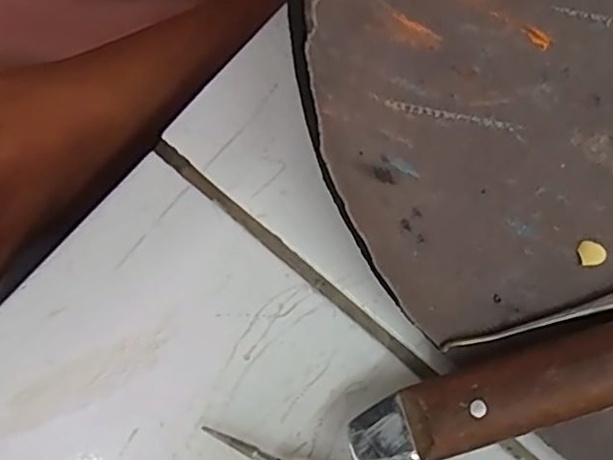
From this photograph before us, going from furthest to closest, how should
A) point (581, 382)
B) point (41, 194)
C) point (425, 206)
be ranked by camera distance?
point (41, 194), point (425, 206), point (581, 382)

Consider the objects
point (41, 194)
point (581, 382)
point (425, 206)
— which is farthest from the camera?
point (41, 194)

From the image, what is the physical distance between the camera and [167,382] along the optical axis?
0.440 feet

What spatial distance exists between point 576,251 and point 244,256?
0.072 m

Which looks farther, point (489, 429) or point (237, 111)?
point (237, 111)

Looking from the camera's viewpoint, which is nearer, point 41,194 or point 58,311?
point 58,311

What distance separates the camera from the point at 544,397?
0.331ft

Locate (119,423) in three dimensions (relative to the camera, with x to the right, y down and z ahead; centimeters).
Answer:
(-3.7, 4.0, 13.4)

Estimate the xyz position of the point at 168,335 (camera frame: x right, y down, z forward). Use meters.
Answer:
(-0.028, 0.023, 0.136)

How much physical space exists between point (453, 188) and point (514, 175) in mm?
14

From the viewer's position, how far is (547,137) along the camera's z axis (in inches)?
4.93

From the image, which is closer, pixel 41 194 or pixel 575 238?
pixel 575 238

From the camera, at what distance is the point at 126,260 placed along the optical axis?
14.1 centimetres

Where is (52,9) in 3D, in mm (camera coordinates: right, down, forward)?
(-118, -106, 326)

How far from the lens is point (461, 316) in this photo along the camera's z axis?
4.72 inches

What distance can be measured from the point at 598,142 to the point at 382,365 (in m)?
0.068

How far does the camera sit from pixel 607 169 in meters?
0.121

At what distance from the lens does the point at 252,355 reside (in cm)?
13.2

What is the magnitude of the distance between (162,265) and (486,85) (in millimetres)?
82

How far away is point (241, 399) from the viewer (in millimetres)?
130

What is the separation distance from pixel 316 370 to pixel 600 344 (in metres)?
0.059

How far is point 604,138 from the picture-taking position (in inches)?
4.82

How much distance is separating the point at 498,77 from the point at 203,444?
0.101 m
